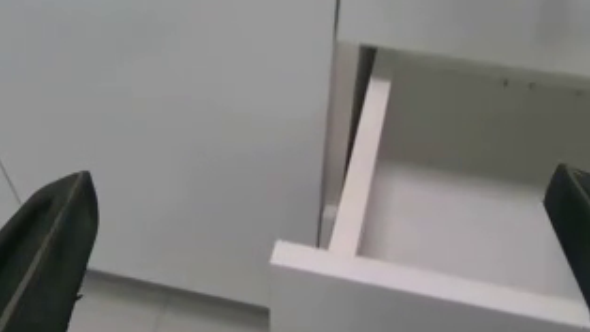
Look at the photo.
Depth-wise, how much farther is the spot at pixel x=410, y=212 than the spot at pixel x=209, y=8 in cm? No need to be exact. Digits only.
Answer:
11
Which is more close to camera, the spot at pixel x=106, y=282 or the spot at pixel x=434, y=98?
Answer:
spot at pixel x=434, y=98
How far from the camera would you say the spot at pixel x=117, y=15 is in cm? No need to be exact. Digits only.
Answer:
48
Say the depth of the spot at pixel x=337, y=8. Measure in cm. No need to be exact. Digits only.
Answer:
43
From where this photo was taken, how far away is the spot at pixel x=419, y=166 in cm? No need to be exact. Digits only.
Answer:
60
